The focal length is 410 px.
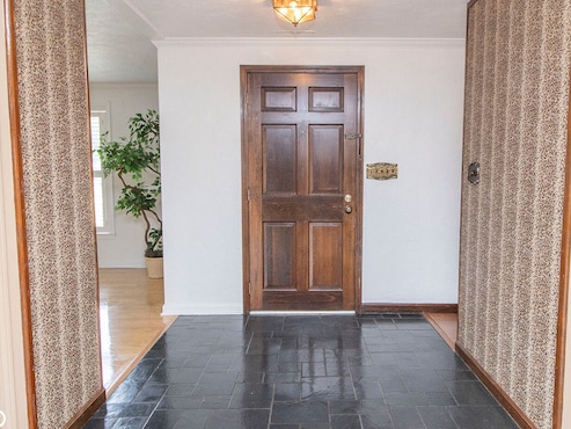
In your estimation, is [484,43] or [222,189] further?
[222,189]

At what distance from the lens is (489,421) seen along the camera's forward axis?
1982mm

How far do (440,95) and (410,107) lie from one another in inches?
10.8

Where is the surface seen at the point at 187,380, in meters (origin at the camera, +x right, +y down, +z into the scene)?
(-0.57, 0.97, 2.50)

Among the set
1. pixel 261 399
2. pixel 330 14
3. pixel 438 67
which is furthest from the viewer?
pixel 438 67

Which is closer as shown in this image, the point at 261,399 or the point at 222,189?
the point at 261,399

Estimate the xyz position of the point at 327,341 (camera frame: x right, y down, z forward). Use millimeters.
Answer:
(308, 919, 3010)

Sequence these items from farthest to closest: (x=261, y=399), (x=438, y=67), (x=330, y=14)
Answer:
(x=438, y=67), (x=330, y=14), (x=261, y=399)

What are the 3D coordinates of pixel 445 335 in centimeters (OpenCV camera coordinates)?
(121, 91, 305)

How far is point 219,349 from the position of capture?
2.94 metres

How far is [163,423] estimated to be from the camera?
6.83 ft

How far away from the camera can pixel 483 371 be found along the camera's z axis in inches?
92.1

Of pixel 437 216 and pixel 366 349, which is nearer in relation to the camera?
pixel 366 349

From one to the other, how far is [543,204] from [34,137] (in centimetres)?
212

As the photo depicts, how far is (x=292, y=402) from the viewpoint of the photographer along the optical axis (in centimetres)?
222

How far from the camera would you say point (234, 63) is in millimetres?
3460

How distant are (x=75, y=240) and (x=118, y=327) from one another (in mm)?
1661

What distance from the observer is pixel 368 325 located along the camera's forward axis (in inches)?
130

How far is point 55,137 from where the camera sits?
184cm

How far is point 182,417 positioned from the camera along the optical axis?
6.97ft

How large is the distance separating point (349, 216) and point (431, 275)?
894 millimetres

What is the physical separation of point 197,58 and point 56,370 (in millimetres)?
2553

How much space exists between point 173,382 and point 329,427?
996 millimetres
